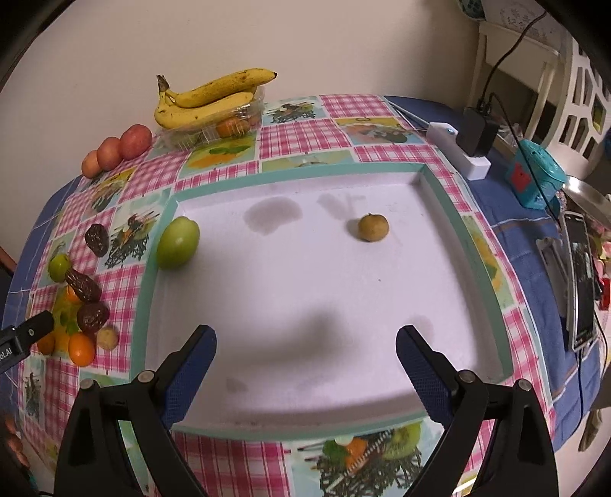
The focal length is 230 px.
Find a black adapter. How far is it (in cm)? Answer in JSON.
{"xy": [473, 146], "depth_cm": 22.3}
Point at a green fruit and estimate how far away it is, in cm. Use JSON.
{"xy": [178, 241], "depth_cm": 18.5}
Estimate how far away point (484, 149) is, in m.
0.221
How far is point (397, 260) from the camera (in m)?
0.193
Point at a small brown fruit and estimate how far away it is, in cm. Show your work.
Location: (373, 228)
Endpoints: (373, 214), (373, 242)
Size in the image = 242 - 214 = 28 px
Real size ≈ 2.4 cm
Distance from the camera = focal length × real size / size in the image = 230 × 2.4 / 28 = 19.7 cm
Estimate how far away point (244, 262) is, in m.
0.204
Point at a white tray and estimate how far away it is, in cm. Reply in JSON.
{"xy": [439, 190], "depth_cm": 20.4}
